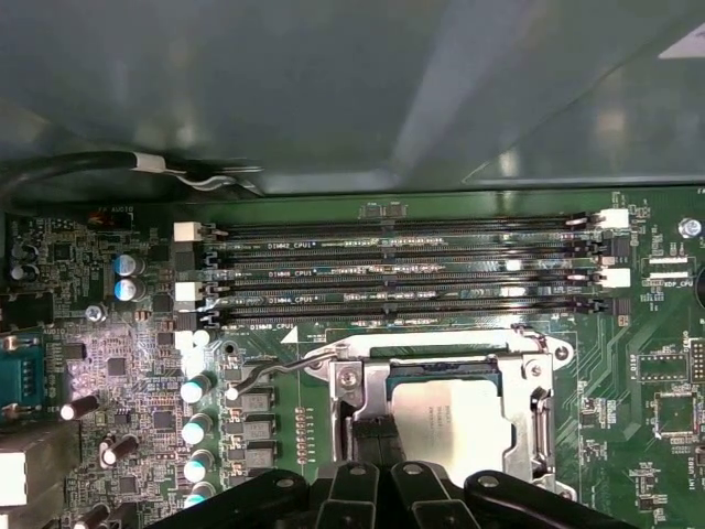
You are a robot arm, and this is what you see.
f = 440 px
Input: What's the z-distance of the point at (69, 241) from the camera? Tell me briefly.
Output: Somewhere near 164 mm.
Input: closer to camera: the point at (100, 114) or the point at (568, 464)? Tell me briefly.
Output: The nearer one is the point at (100, 114).
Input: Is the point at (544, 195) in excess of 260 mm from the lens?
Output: No.
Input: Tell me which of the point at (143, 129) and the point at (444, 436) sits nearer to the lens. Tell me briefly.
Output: The point at (143, 129) is closest.
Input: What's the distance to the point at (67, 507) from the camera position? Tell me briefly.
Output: It's about 163 mm away.
